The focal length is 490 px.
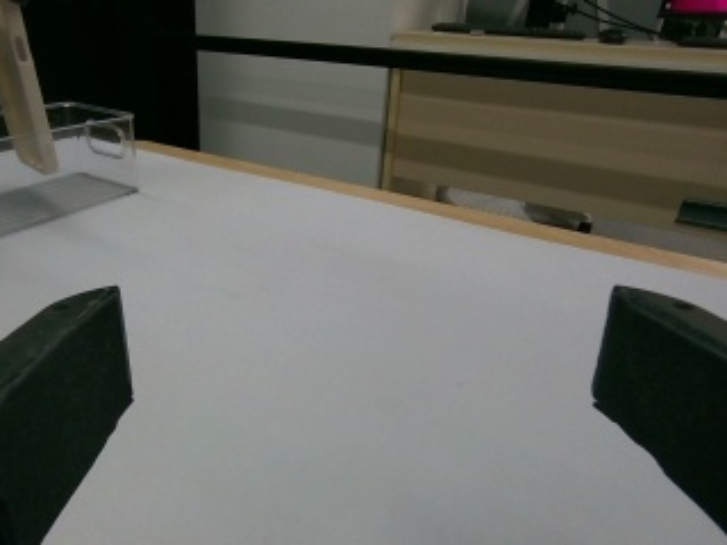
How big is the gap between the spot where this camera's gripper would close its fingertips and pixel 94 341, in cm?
5.6

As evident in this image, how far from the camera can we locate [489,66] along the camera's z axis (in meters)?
1.07

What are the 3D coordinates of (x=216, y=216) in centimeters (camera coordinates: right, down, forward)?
(-13.0, -4.9, 42.7)

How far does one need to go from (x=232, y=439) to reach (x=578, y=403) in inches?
6.58

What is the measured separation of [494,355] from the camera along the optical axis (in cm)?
28.1

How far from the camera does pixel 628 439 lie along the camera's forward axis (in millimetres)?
233

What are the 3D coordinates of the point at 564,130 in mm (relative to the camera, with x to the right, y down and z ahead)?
(526, -374, 1352)

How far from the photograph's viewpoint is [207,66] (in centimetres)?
170.5

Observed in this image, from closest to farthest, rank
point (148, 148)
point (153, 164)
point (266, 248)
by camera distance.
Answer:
point (266, 248)
point (153, 164)
point (148, 148)

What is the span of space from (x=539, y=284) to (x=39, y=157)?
40.2 centimetres

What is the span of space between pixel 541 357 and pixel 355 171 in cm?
139.7

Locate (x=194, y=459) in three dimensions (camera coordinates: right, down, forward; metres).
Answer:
(-0.070, 0.077, 0.197)

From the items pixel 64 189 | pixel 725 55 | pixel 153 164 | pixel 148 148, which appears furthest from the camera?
pixel 725 55

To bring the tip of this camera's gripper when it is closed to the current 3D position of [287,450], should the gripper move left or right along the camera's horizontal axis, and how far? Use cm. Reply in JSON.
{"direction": "left", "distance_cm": 3.0}

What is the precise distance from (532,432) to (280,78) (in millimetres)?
1587

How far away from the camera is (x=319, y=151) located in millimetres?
1651

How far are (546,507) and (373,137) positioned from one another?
4.751 ft

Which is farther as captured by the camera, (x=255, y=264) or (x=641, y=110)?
(x=641, y=110)

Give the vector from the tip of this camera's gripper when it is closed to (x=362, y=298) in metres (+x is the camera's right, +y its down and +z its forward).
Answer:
(0.001, 0.009, 0.211)

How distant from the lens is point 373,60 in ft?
3.82

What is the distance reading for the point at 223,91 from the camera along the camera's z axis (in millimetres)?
1717

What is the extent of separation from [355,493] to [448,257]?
233 millimetres

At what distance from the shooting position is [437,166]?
1546 mm

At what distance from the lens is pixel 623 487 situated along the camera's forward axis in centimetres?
20.8

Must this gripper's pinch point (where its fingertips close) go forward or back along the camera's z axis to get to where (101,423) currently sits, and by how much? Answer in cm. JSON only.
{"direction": "back", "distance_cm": 3.4}

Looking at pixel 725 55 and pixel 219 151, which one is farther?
pixel 219 151
